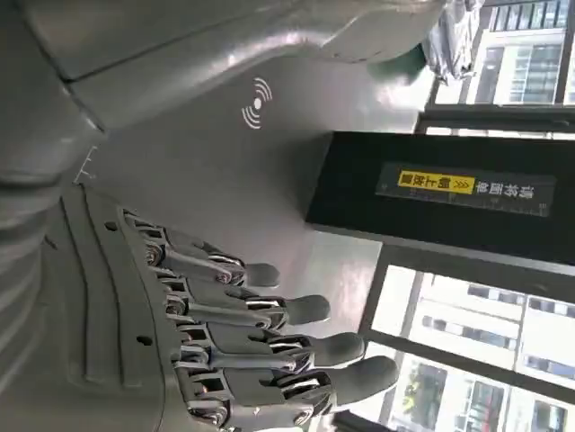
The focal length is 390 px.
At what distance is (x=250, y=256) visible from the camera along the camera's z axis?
432mm

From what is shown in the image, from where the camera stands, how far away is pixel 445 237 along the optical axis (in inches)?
16.56

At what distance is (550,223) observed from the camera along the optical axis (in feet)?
1.211

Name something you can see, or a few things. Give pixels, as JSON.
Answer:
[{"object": "scanner plate", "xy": [223, 162]}]

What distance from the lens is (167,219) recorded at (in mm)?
321
